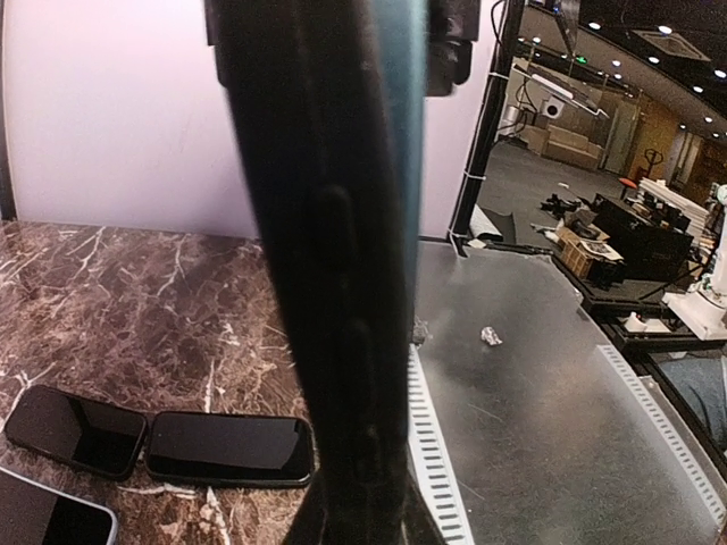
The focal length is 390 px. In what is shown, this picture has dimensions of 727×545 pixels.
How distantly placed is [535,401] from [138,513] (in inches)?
17.50

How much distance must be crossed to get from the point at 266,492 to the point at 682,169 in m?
6.434

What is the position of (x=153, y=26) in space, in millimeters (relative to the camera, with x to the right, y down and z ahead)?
(-355, -439, 532)

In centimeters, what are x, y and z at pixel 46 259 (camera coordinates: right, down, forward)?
(-51.4, -2.5, 51.0)

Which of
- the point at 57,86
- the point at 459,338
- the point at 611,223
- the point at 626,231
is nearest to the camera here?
the point at 459,338

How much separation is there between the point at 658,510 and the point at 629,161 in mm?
6003

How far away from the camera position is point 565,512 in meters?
0.295

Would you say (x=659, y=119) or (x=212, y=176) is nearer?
(x=212, y=176)

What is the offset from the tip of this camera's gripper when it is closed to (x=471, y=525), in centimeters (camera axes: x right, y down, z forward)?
(10.1, 16.7, 19.2)

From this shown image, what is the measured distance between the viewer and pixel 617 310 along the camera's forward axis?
0.642 m

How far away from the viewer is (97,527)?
21.3 centimetres

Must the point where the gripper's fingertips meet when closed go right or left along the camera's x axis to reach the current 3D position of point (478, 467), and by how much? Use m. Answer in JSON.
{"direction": "right", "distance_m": 0.121}

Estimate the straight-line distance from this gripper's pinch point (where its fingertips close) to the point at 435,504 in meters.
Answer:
0.268

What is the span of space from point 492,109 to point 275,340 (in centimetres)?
54.9

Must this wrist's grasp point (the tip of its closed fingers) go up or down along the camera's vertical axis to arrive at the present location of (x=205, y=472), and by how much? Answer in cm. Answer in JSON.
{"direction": "down", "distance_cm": 11.6}

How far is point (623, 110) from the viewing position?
13.998 feet

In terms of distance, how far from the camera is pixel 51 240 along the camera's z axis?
0.563 meters

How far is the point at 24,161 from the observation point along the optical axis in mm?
615

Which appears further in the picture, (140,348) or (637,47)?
(637,47)

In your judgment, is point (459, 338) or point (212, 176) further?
point (212, 176)

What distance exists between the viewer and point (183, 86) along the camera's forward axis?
1.961 feet

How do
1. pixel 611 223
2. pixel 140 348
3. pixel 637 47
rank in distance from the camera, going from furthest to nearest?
pixel 637 47 > pixel 611 223 > pixel 140 348

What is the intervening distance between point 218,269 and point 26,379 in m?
0.327

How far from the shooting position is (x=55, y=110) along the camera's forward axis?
0.576m

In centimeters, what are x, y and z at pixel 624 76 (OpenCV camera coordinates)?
(375.6, -274.8, 402.9)

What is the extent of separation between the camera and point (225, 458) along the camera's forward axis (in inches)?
11.99

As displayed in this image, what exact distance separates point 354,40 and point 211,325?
478mm
